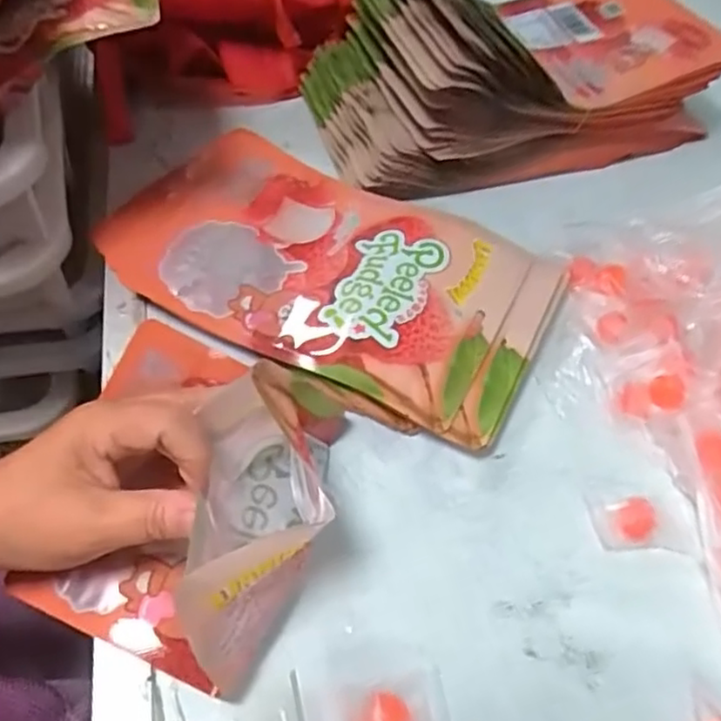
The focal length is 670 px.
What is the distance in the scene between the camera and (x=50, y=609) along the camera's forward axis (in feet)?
1.048

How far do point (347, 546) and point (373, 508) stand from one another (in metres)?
0.025

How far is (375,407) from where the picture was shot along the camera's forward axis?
1.233 feet

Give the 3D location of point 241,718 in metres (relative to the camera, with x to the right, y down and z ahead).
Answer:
(-0.052, 0.156, 0.291)

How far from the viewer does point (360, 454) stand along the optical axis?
1.212 feet

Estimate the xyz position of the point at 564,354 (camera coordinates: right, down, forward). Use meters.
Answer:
(0.127, -0.004, 0.415)

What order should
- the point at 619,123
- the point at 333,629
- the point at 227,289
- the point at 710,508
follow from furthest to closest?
the point at 619,123 > the point at 227,289 > the point at 710,508 > the point at 333,629

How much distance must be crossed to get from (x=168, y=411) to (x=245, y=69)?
1.159ft

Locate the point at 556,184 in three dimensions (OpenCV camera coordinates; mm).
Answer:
(152, -136, 516)

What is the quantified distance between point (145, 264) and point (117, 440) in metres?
0.163

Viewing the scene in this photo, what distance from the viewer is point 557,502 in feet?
1.187

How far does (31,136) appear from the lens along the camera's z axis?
375mm

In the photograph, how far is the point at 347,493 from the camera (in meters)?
0.357

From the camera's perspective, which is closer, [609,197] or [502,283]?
[502,283]

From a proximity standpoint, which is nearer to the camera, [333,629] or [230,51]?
[333,629]

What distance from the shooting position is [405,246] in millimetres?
428

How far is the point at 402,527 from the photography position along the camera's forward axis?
13.64 inches

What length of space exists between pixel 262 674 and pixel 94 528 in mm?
100

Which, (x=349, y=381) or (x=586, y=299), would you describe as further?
(x=586, y=299)

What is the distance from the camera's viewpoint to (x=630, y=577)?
337mm

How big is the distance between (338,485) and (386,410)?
0.050 meters

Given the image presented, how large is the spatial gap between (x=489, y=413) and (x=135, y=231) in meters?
0.257

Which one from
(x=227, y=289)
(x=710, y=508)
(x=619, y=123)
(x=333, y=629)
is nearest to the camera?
(x=333, y=629)
